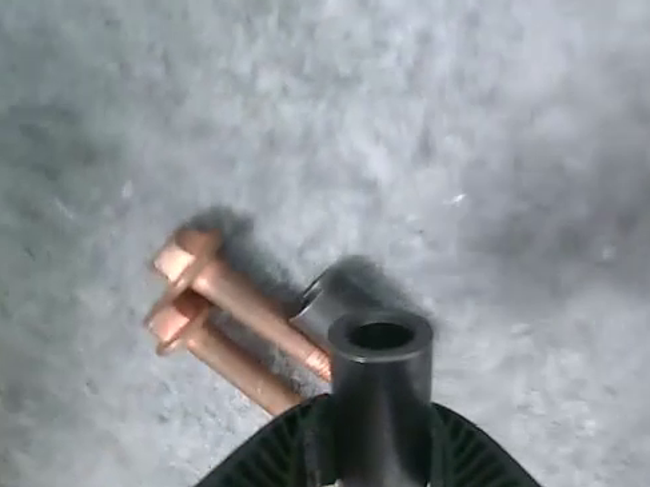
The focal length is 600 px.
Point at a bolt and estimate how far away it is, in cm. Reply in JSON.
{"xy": [176, 319], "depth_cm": 14.9}
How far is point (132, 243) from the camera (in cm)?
15.6
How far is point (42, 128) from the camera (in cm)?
14.2
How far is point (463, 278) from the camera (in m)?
0.160
